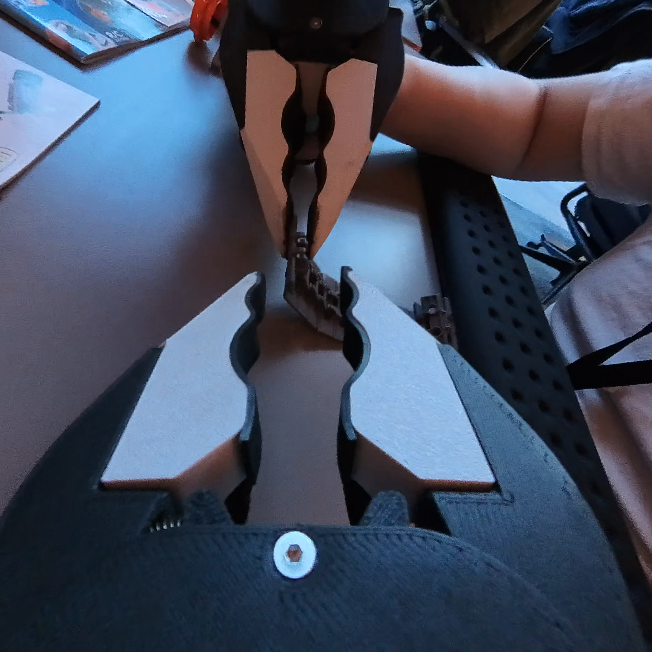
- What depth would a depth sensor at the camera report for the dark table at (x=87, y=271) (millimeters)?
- 154 millimetres
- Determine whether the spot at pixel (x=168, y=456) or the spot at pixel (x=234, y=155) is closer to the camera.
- the spot at pixel (x=168, y=456)
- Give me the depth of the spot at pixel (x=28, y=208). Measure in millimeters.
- 153 millimetres
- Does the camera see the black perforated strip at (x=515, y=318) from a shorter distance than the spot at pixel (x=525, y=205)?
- yep
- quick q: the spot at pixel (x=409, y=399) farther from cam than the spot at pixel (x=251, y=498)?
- nope
